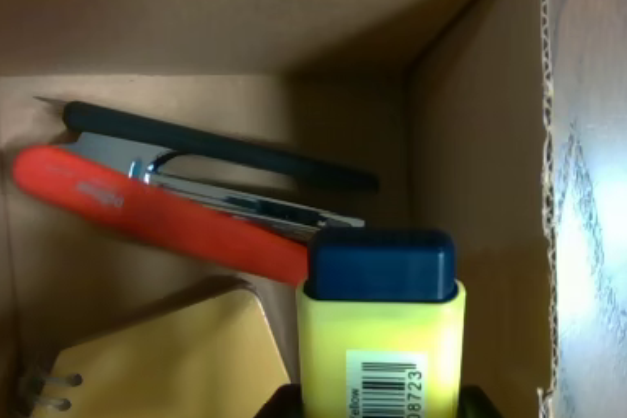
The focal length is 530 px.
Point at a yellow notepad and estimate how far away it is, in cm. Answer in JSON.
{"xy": [160, 409], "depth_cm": 16.1}
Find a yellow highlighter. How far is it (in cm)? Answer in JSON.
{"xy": [382, 358], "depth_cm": 8.0}
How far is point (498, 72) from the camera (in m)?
0.10
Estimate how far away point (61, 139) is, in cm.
16.1
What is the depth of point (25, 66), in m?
0.15
